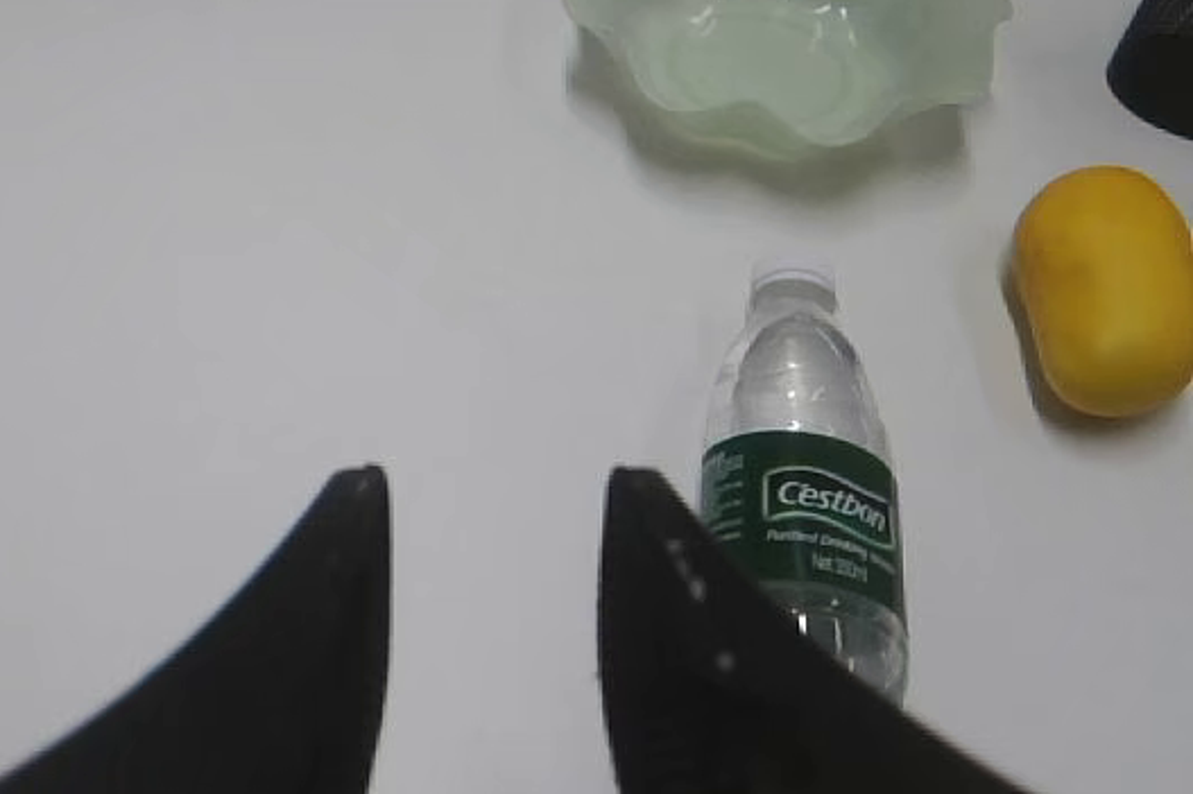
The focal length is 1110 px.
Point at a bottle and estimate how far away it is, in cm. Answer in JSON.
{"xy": [797, 485], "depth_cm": 34.2}
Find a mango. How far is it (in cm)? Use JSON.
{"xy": [1099, 245], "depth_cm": 42.1}
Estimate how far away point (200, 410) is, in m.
0.421
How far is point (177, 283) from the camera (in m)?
0.464
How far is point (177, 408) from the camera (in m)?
0.421
